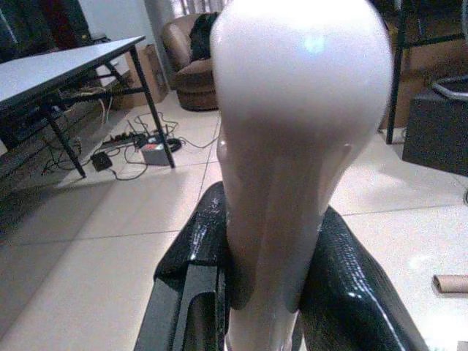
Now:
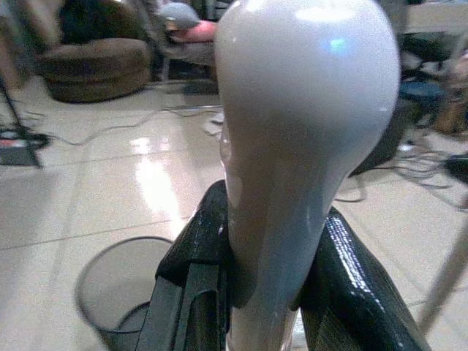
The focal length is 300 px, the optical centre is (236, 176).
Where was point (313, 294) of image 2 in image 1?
on the gripper
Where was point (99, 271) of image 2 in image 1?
hidden
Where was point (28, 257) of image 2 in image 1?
[163, 242]
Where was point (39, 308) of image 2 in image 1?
hidden
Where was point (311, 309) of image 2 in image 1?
on the gripper
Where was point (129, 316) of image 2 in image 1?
hidden
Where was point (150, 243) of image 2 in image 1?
hidden
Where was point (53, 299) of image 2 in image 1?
hidden
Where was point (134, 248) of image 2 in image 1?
hidden
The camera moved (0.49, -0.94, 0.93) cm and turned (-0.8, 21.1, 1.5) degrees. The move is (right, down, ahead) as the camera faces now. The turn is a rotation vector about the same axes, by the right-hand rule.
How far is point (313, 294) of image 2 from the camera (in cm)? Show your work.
In image 1: it moves with the camera, so can't triangulate
Depth ~ 6.2 cm
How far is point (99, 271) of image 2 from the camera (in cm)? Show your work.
In image 1: hidden, so can't triangulate
Depth ~ 65.2 cm
